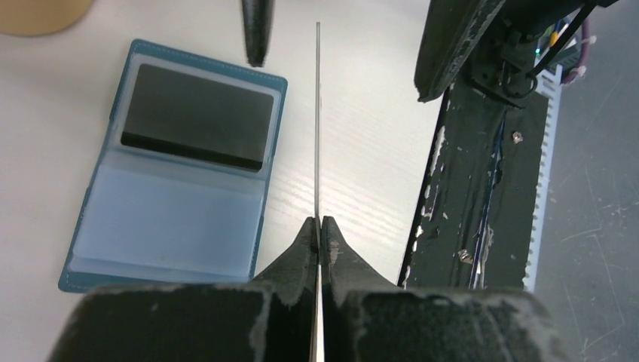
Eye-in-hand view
Q: distance camera the point at (x=203, y=204)
(Unit: m) Leave out the unit.
A: 0.201
Q: What's the length of the vector from the point at (x=254, y=222) to the point at (x=608, y=116), in m? Leave out the unit.
A: 0.402
Q: How far from the camera would you say the point at (x=453, y=207) is, in m? Leave out the unit.
A: 0.272
Q: So how far away from us is the point at (x=254, y=222) in this picture, in m? Leave out the unit.
A: 0.209
